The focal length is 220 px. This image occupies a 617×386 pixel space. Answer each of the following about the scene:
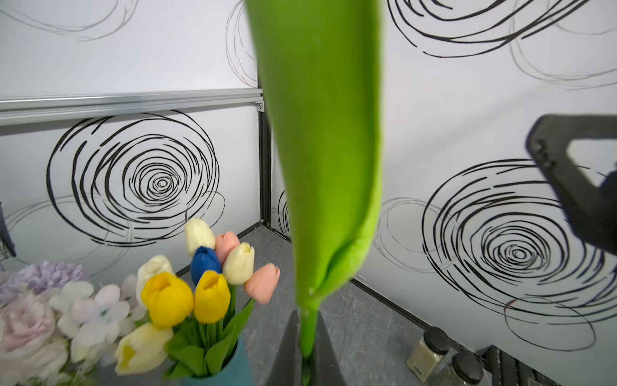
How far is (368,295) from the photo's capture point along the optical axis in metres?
0.59

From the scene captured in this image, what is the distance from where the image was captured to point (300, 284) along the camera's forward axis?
0.272 feet

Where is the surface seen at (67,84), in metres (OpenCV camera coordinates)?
(-0.378, -0.165, 0.341)

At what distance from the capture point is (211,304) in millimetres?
191

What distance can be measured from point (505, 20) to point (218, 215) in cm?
74.2

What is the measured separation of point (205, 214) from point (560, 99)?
2.520ft

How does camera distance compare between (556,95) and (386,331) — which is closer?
(556,95)

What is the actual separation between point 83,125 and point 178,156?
16.9 centimetres

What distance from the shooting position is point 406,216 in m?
0.52

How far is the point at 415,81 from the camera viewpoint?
41.7 cm

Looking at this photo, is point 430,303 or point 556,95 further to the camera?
point 430,303

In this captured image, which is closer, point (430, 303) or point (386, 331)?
point (386, 331)

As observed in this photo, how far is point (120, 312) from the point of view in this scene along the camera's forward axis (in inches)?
8.04

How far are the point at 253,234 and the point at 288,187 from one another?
2.296 feet

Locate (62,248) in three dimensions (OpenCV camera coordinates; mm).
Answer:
(-467, 95, 412)

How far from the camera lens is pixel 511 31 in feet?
1.06

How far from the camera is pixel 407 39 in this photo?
401 millimetres

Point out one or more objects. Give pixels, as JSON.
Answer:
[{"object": "big leaf", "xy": [320, 133]}]
